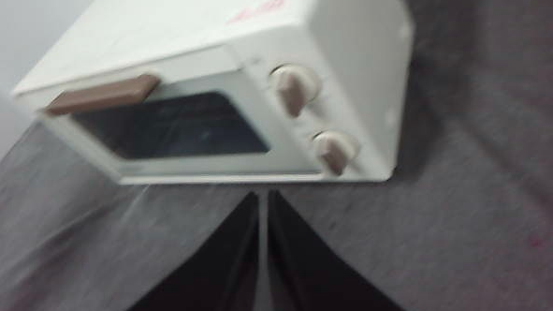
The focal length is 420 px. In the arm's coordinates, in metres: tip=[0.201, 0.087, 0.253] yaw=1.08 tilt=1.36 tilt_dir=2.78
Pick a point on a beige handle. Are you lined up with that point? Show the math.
Beige handle: pixel (132, 91)
Spot straight below the gripper: below the picture
Offset right in the picture ≈ -0.135 m
Offset up in the picture ≈ 0.195 m
Picture right, in the arm's axes = (cos(yaw), sin(yaw)) = (cos(1.08), sin(1.08)) = (0.471, 0.882)
Picture up, in the arm's axes = (-sin(yaw), cos(yaw)) = (-0.882, 0.471)
Move = offset right · picture right + offset up · picture up = -0.135 · (0.471, 0.882) + 0.195 · (-0.882, 0.471) = (-0.236, -0.027) m
Goal = tip + move = (0.201, 0.087) + (-0.236, -0.027) = (-0.035, 0.060) m
Length of the move = √((-0.236)² + (-0.027)²) = 0.238 m
Lined up (within 0.02 m)? 0.238 ≥ 0.02, so no
